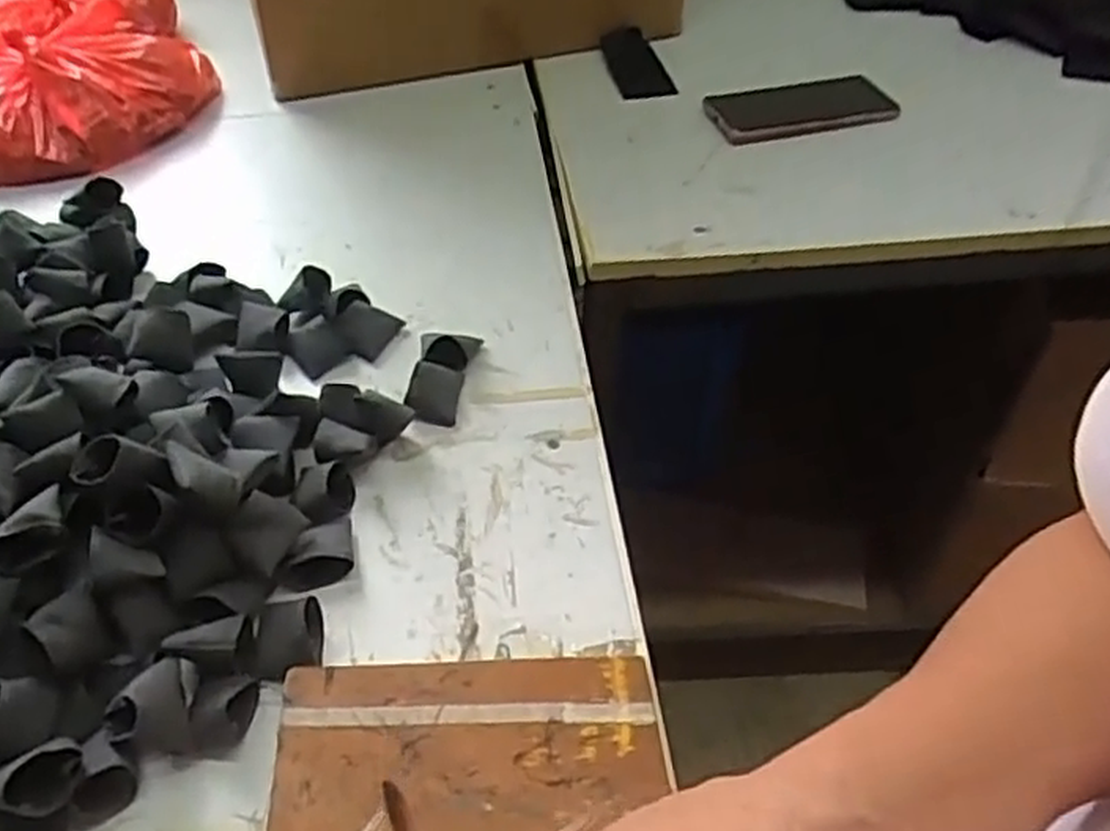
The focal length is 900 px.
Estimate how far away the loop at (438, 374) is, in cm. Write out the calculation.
Edge pixels: (454, 334), (427, 423)
Physical size ≈ 6.2 cm
Size in the image = √((454 - 427)² + (423 - 334)²) = 93 px
Depth = focal length × physical size / size in the image = 900 × 6.2 / 93 = 60.0 cm
